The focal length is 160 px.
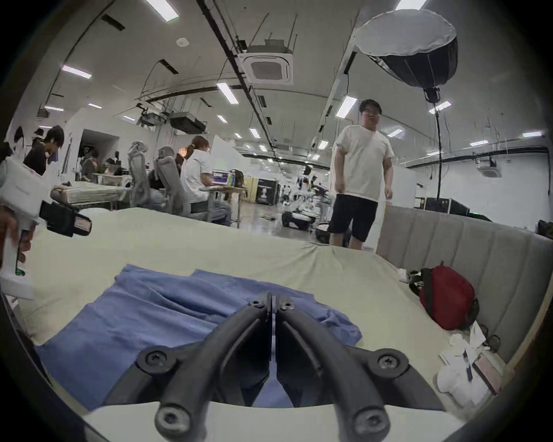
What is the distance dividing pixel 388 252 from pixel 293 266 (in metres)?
0.660

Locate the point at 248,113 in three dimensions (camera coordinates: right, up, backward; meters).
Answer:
(-1.279, 4.977, -6.483)

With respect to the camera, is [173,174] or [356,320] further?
[173,174]

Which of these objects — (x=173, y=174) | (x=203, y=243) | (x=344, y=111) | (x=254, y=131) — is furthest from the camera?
(x=254, y=131)

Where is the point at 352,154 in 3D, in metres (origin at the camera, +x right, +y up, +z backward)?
(0.693, 0.611, -1.309)

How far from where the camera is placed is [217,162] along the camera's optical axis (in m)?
6.796

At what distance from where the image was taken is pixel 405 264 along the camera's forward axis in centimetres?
67.8

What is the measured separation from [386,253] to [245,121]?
806.0 cm

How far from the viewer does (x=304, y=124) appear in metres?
7.024

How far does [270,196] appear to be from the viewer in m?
7.551

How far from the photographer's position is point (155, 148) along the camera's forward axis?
5.684m

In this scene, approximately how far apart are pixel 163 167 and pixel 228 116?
7377mm

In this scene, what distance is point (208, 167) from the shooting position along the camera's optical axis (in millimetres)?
1483

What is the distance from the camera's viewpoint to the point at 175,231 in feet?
2.528

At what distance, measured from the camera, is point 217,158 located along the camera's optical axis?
674.3cm

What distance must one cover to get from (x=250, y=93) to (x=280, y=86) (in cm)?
203.9

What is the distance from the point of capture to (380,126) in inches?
215.75

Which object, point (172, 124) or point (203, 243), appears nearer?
point (203, 243)

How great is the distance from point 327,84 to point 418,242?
6044 millimetres

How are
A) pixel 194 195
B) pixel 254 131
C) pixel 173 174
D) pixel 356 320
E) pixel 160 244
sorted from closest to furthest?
pixel 356 320
pixel 160 244
pixel 173 174
pixel 194 195
pixel 254 131

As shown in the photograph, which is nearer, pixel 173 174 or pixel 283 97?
pixel 173 174

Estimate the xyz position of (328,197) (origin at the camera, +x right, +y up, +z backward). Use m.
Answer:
(0.972, 0.454, -2.977)

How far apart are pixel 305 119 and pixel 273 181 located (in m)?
3.408
